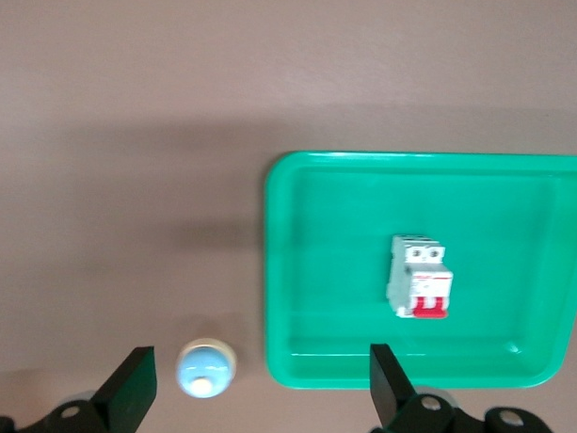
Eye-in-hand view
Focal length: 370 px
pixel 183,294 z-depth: 40 centimetres
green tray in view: Yes
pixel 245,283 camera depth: 40 centimetres
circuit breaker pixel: 419,276
